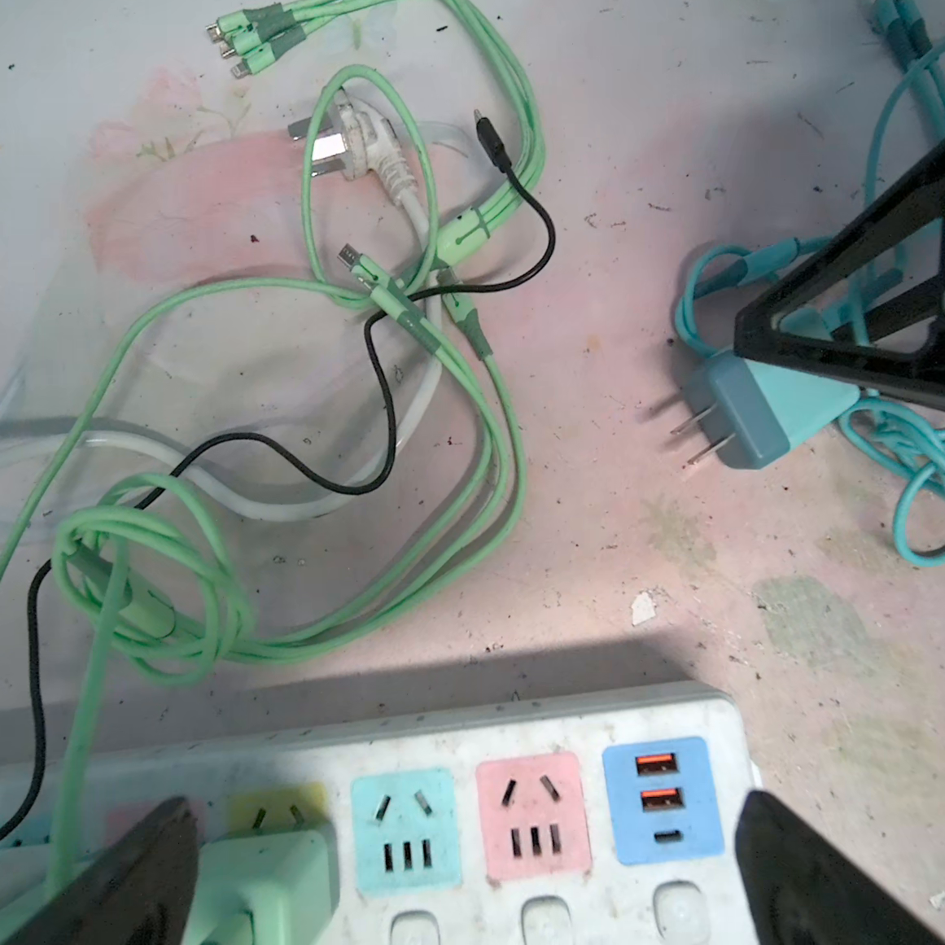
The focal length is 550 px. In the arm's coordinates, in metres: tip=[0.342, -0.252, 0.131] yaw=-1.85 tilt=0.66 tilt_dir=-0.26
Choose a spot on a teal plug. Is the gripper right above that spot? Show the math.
Teal plug: pixel (760, 412)
Where the gripper would land: (462, 721)
Offset right in the image: about 0.108 m
Offset up in the image: about 0.098 m
Image right, in the arm's axes = (cos(yaw), sin(yaw)) = (cos(-1.85), sin(-1.85)) = (-0.276, -0.961)
Image up, in the arm's axes = (-sin(yaw), cos(yaw)) = (0.961, -0.276)
Move = offset right * image right + offset up * image up = 0.108 * (-0.276, -0.961) + 0.098 * (0.961, -0.276) = (0.064, -0.131) m
New position = tip + move = (0.342, -0.252) + (0.064, -0.131) = (0.406, -0.383) m
Distance to move = sqrt(0.064^2 + (-0.131)^2) = 0.146 m
Lined up (within 0.02 m)? 0.146 >= 0.02, so no
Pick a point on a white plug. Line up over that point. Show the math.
White plug: pixel (356, 150)
Where the gripper would land: (462, 721)
Offset right in the image: about -0.044 m
Offset up in the image: about 0.214 m
Image right, in the arm's axes = (cos(yaw), sin(yaw)) = (cos(-1.85), sin(-1.85)) = (-0.276, -0.961)
Image up, in the arm's axes = (-sin(yaw), cos(yaw)) = (0.961, -0.276)
Move = offset right * image right + offset up * image up = -0.044 * (-0.276, -0.961) + 0.214 * (0.961, -0.276) = (0.218, -0.017) m
New position = tip + move = (0.342, -0.252) + (0.218, -0.017) = (0.560, -0.269) m
Distance to move = sqrt(0.218^2 + (-0.017)^2) = 0.219 m
Lined up before the move (within 0.02 m)? 0.219 >= 0.02, so no
